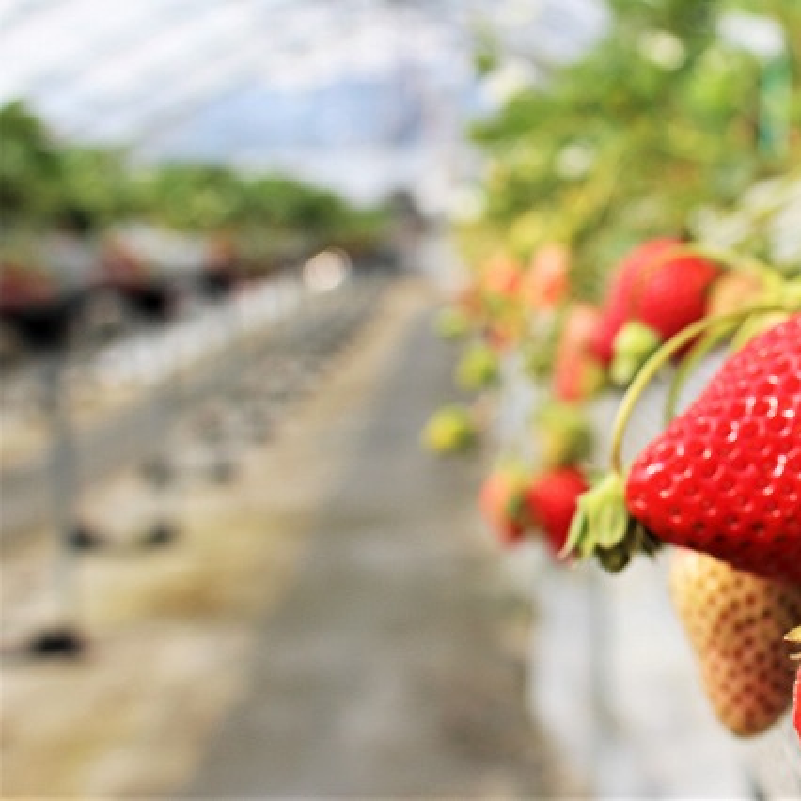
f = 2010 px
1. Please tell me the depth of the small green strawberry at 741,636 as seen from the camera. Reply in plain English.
About 12.4 inches from the camera.
